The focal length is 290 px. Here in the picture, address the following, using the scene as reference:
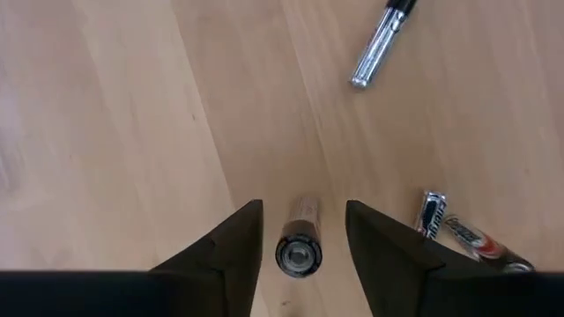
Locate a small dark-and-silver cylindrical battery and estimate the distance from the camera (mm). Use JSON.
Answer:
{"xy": [300, 255], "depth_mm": 84}

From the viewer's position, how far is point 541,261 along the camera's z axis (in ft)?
0.40

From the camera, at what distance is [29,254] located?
15.5cm

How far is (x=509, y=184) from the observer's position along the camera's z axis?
0.392ft

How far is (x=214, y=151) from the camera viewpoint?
0.13 meters

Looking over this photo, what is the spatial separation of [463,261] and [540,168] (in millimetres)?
91

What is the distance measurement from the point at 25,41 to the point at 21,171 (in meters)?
0.07

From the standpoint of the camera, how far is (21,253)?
0.15m

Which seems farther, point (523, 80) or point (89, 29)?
point (89, 29)

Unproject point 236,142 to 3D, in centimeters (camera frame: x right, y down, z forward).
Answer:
(-2.2, -0.9, 13.3)

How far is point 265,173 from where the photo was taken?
5.22 inches

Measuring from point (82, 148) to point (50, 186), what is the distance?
0.03 m

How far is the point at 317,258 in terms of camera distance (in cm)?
8.3

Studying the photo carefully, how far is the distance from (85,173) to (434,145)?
16.8 centimetres

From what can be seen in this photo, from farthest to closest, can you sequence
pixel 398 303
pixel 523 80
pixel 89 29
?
pixel 89 29, pixel 523 80, pixel 398 303

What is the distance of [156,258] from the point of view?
0.14m

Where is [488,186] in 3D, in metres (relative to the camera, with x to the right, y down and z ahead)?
(0.087, 0.011, 0.121)

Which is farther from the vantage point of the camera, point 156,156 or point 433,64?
point 156,156
